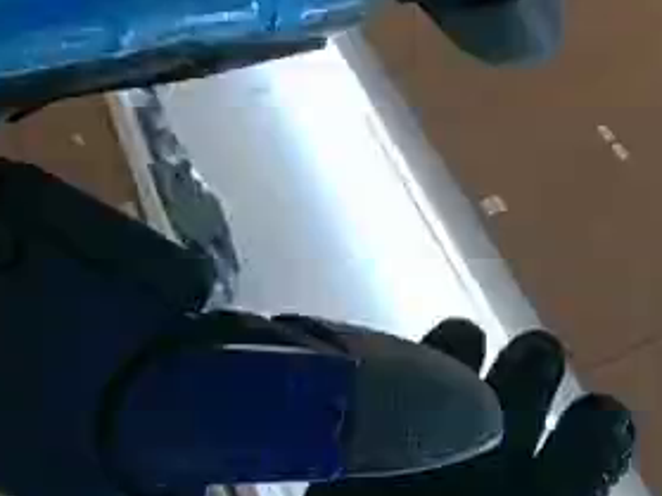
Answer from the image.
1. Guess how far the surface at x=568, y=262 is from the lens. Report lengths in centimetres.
213.7 cm, roughly.
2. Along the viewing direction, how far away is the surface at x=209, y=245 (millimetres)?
Its depth is about 2541 mm.
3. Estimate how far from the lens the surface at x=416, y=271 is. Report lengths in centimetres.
It's roughly 244.7 cm from the lens.
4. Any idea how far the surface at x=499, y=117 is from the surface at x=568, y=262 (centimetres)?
Close to 46.7 cm.
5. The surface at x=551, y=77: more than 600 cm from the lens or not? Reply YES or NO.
NO.
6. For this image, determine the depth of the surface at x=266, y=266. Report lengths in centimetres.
Close to 255.0 cm.
